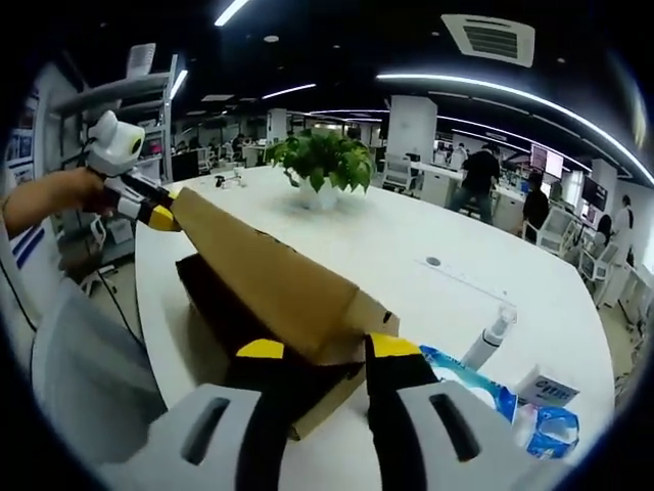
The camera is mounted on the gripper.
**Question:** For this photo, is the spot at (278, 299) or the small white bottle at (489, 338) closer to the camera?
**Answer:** spot at (278, 299)

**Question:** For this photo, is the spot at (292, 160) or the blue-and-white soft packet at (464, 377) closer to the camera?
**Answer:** blue-and-white soft packet at (464, 377)

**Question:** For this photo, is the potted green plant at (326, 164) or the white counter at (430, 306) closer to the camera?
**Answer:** white counter

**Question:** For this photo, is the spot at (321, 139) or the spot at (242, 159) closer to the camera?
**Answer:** spot at (321, 139)

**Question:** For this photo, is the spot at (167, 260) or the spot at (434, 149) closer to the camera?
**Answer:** spot at (167, 260)

